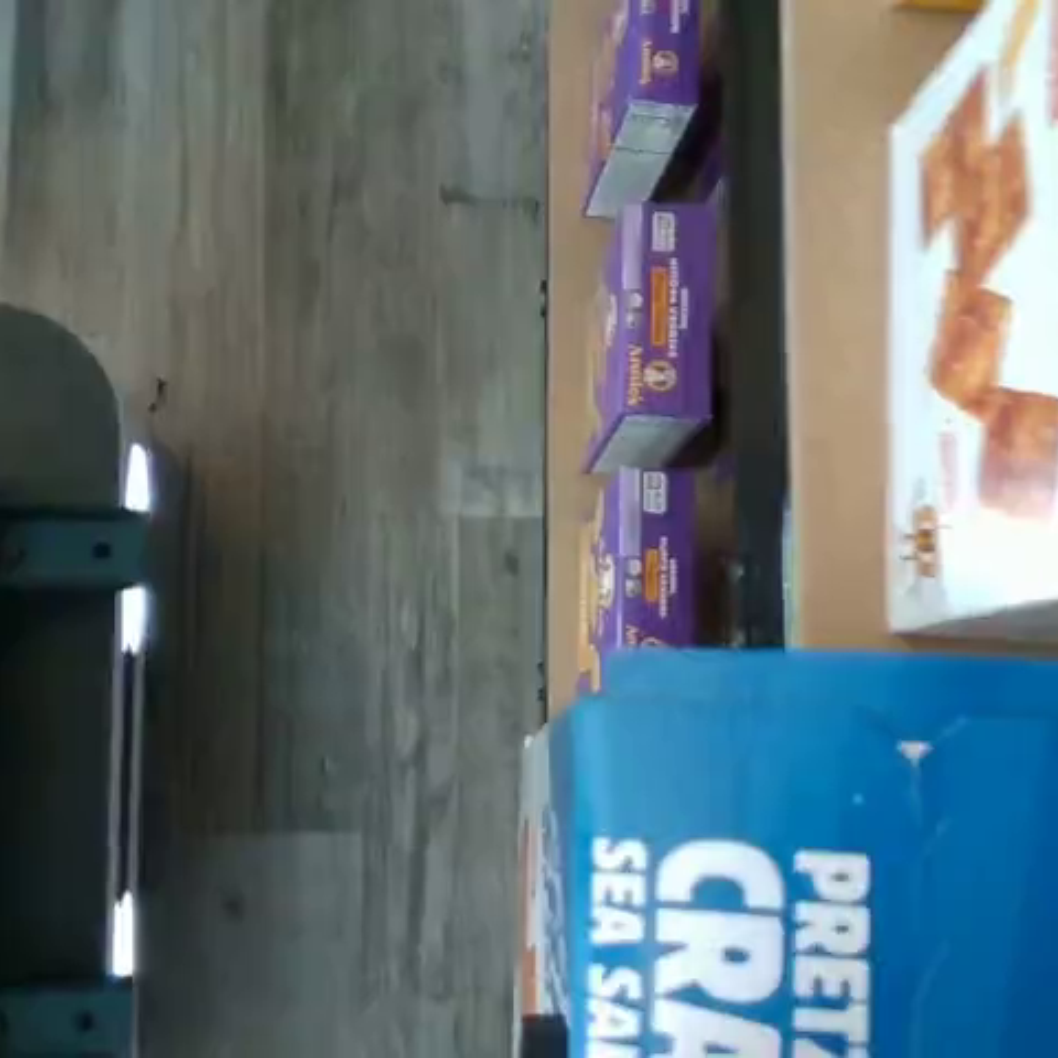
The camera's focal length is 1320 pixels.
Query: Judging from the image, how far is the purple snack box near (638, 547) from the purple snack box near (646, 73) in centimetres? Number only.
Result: 30.5
